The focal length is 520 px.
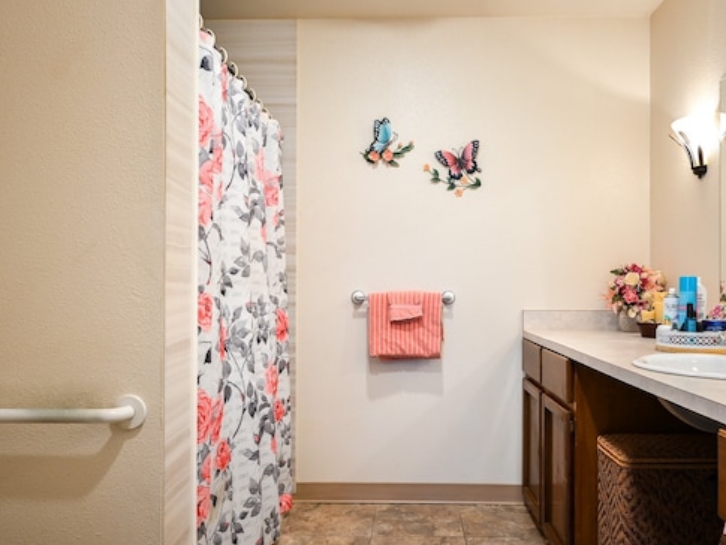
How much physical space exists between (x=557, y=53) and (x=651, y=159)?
2.29ft

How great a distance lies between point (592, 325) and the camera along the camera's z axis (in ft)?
7.99

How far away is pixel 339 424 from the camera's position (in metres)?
2.55

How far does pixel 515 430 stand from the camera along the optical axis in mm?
2465

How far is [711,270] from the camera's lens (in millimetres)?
1912

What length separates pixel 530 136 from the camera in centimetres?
252

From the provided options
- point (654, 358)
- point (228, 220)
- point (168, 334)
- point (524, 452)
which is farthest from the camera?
point (524, 452)

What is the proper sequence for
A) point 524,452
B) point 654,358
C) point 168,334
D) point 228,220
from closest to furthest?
1. point 168,334
2. point 654,358
3. point 228,220
4. point 524,452

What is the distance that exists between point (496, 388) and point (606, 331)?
60cm

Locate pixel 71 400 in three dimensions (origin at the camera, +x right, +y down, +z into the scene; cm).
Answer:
(-51, 22, 94)

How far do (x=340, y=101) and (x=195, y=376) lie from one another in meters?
1.91

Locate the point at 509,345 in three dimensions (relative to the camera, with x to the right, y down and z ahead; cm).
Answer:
(73, 36, 249)

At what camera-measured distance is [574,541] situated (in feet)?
5.34

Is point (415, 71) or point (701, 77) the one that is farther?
point (415, 71)

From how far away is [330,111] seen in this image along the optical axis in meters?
2.62

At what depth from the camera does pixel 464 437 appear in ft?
8.17

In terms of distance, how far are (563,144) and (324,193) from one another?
1.21m

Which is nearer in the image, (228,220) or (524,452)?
(228,220)

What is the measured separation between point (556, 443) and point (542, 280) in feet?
2.97

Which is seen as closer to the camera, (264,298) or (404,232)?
(264,298)

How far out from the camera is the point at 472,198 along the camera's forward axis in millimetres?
2530

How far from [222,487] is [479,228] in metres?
1.61

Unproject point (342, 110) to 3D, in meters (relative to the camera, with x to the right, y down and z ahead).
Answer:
(-0.10, -0.80, 2.61)
